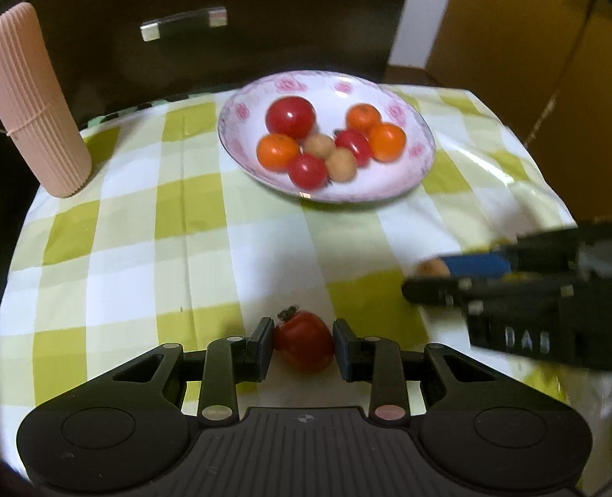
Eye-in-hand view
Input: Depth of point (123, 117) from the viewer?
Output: 270mm
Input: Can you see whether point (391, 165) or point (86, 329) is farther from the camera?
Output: point (391, 165)
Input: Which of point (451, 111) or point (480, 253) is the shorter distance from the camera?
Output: point (480, 253)
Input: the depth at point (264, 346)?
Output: 115mm
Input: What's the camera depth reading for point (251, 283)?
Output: 186mm
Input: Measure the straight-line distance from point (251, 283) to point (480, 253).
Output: 149mm
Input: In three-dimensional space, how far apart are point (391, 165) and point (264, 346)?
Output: 192mm
